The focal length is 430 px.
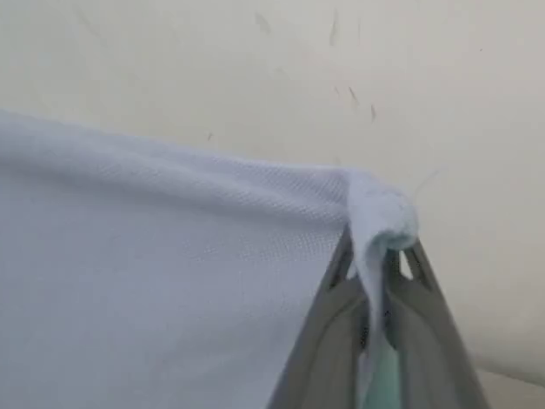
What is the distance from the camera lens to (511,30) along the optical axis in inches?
10.25

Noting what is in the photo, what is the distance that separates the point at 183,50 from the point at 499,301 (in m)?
0.403

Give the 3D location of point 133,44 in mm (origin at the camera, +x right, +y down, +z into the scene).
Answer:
(-129, -151, 437)

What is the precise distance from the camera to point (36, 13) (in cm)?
47.7

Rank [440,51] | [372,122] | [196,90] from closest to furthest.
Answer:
1. [440,51]
2. [372,122]
3. [196,90]

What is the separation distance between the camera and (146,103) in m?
0.487

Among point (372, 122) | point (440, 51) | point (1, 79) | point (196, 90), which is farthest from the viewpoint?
point (1, 79)

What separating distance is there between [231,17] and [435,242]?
0.924 ft

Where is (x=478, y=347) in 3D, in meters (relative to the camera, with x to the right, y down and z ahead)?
(0.245, 0.176, 0.492)

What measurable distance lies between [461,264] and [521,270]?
0.060 m

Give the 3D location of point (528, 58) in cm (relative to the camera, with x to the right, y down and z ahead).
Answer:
(17.6, -10.2, 26.3)

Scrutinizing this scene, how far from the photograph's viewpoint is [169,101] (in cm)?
46.7

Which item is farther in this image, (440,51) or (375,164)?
(375,164)

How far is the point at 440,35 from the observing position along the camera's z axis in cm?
28.8

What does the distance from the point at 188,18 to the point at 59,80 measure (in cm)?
21.9

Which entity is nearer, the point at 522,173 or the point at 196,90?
the point at 522,173

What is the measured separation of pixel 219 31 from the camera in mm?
378

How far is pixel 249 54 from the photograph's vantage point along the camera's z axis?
37.7cm

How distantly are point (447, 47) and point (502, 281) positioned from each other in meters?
0.253

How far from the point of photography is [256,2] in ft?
1.123

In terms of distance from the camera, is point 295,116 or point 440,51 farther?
point 295,116

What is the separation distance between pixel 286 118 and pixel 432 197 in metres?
0.156

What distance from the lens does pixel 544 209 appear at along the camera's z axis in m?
0.329
